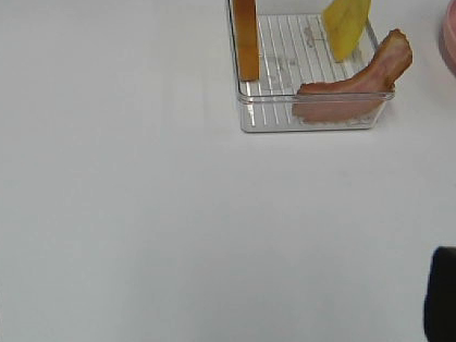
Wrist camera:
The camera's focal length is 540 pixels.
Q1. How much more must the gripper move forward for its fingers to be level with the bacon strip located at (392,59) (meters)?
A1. roughly 0.344 m

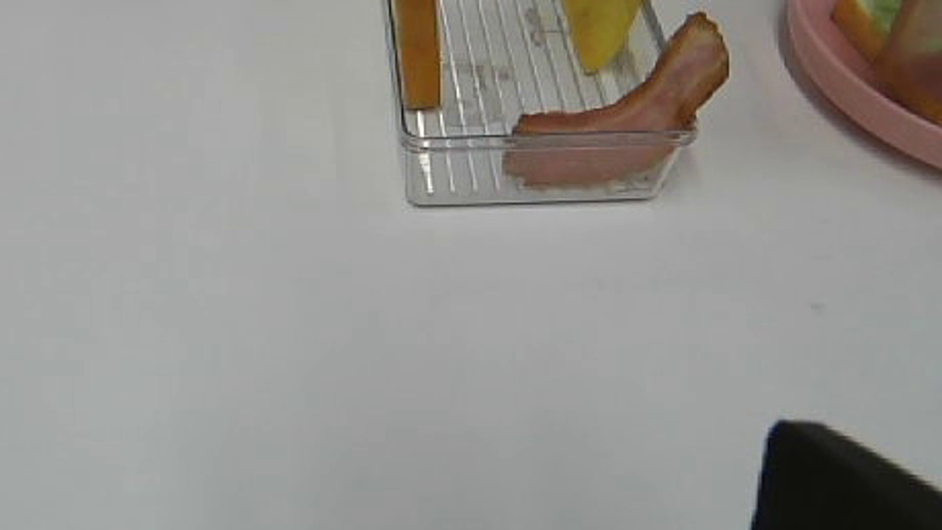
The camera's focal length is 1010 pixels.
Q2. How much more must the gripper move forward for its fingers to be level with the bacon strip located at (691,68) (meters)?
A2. roughly 0.344 m

